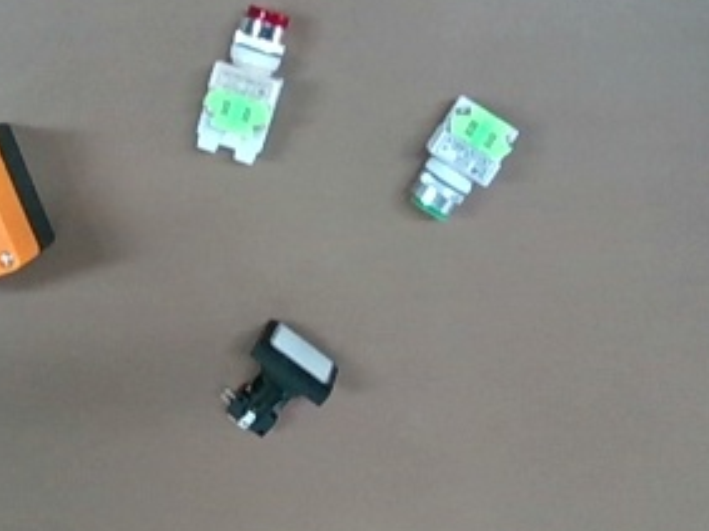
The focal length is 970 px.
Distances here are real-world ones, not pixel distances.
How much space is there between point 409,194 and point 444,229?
2.9 cm

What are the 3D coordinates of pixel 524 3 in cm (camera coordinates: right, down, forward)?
(9.3, -14.4, 53.0)

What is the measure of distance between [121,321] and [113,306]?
0.010 m

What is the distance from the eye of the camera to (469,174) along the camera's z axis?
526 millimetres

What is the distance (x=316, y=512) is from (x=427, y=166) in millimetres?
226

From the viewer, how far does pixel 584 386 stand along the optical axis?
1.910ft

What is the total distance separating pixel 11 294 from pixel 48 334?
0.107ft

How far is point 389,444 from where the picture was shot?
1.938ft

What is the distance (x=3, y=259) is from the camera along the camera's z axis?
50.0cm

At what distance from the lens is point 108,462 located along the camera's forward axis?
593 millimetres

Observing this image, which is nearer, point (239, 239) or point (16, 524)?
point (239, 239)

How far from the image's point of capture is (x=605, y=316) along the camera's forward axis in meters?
0.572

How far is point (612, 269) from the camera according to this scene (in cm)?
56.6

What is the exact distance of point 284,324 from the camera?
0.572m

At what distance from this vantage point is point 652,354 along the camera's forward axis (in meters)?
0.578

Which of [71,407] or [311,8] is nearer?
[311,8]

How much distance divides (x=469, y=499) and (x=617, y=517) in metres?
0.090

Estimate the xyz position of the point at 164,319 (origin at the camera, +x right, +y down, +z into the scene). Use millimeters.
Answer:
(-113, 31, 572)

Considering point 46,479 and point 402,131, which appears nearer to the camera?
point 402,131

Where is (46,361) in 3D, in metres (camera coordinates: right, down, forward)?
(-0.186, 0.058, 0.578)

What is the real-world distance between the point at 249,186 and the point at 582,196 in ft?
0.620
